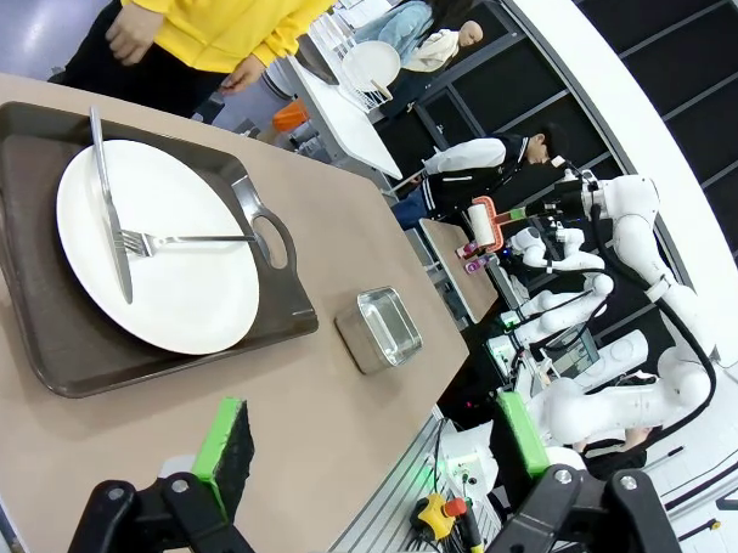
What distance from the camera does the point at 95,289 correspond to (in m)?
0.315

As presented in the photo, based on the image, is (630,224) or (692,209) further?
(692,209)

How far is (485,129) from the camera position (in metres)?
4.169

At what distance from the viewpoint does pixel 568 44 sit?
353.8 cm

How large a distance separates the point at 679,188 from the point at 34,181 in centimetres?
447.0

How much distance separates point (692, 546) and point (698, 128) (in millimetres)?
3504

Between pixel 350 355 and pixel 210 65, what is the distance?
0.695m

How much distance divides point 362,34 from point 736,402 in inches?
151.24

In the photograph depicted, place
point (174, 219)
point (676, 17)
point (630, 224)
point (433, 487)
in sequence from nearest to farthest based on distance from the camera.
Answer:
1. point (174, 219)
2. point (630, 224)
3. point (433, 487)
4. point (676, 17)

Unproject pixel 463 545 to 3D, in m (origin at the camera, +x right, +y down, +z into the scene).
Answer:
(0.219, 0.616, 0.871)

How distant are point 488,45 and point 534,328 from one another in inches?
125.94

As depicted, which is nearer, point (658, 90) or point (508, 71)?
point (658, 90)

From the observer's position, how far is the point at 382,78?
68.45 inches

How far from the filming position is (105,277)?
1.099 feet

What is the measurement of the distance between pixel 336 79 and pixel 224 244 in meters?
1.282

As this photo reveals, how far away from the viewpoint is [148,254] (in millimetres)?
399

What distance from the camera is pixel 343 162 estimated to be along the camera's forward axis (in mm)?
1366

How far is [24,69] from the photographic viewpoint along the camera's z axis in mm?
1260

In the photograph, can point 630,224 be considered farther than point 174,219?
Yes

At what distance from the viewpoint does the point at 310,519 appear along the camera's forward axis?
1.343 feet

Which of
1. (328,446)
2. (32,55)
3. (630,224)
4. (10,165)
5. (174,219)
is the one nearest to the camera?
(10,165)

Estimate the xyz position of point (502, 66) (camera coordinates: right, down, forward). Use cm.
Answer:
(134.0, -211.1, 395.8)

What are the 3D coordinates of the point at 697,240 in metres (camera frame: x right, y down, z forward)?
(3.088, -0.356, 3.348)
